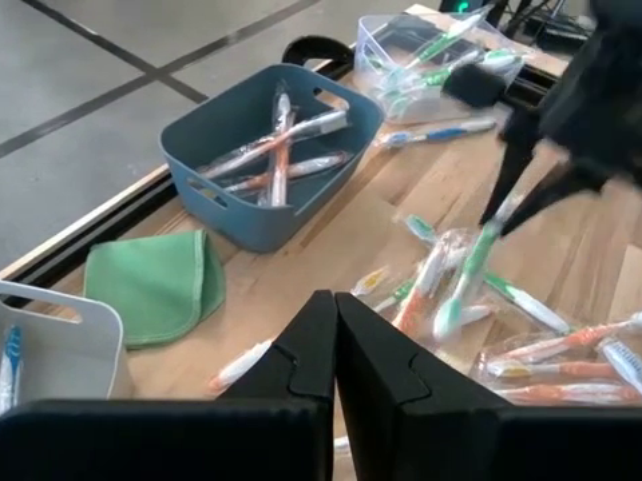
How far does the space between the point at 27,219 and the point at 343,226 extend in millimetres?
1392

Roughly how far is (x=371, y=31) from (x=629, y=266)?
429 mm

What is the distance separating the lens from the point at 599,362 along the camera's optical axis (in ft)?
1.226

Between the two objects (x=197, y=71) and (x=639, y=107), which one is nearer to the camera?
(x=639, y=107)

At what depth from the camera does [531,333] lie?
1.296ft

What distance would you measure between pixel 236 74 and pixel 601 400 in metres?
2.146

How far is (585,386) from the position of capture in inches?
14.21

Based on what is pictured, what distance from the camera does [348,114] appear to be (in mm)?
465

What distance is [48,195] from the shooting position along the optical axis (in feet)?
4.844

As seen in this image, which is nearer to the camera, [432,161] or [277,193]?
[277,193]

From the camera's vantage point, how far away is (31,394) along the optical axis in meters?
0.280

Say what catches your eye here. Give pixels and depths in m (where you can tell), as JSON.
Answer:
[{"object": "folded green cloth", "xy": [153, 279], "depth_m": 0.349}, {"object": "blue-grey bin", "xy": [268, 152], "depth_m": 0.441}, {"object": "clear bin", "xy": [424, 48]}]

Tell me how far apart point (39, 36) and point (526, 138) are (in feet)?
8.569

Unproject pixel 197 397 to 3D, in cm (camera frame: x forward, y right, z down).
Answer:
(31.3, -9.2, 11.6)

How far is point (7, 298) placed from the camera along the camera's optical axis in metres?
0.276

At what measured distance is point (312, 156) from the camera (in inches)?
19.25

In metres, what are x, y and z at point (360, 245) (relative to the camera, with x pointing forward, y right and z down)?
(0.432, 0.038, 0.005)
